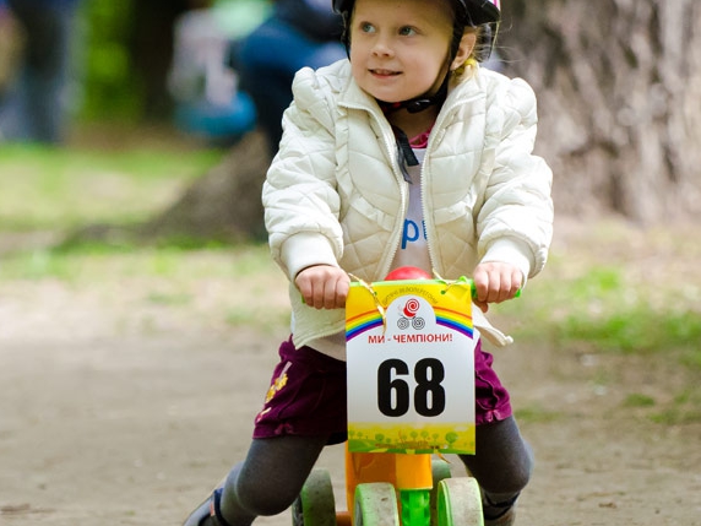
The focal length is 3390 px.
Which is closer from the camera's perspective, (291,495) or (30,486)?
(291,495)

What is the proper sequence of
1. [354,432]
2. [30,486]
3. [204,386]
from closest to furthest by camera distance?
1. [354,432]
2. [30,486]
3. [204,386]

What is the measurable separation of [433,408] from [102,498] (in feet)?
9.45

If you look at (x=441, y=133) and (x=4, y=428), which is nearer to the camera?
(x=441, y=133)

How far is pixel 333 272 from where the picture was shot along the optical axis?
24.4 ft

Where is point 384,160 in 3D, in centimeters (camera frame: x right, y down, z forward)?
(8, -24, 791)

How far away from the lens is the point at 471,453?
764 centimetres

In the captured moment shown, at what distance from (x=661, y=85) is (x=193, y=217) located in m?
2.77

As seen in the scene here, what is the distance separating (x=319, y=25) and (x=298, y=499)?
23.9ft

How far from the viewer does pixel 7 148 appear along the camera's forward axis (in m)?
27.2

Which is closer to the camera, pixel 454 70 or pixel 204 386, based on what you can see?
pixel 454 70

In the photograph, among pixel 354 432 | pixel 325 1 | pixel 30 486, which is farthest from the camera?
pixel 325 1

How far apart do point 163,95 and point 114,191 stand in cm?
1098

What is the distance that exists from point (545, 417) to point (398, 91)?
12.4 ft

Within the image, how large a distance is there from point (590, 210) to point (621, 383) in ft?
14.0

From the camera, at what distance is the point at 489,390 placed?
26.3ft

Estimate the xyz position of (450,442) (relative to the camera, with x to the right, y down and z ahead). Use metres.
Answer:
(0.22, 0.40, 7.54)

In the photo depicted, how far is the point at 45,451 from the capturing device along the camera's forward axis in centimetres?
1125

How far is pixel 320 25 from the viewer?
50.8ft

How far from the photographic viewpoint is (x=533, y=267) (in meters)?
7.81

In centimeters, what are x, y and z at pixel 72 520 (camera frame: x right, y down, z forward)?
(-80, 74, 973)

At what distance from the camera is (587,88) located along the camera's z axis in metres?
16.4

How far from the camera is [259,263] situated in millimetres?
16171
